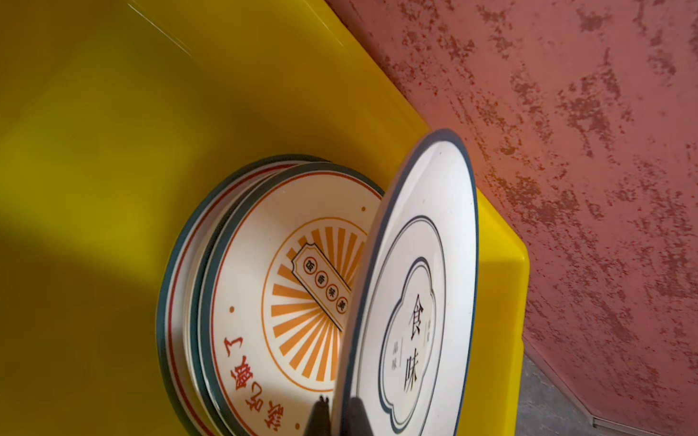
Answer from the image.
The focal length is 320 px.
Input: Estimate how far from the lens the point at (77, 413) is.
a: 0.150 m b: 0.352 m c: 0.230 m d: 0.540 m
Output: a
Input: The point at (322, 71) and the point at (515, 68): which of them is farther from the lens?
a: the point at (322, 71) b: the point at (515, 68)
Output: b
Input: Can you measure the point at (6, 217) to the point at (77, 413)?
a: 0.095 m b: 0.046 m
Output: a
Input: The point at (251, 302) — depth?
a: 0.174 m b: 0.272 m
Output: a
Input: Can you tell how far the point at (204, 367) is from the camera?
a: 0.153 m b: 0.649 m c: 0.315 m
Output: a
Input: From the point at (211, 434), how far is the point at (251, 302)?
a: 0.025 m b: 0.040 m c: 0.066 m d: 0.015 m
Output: c
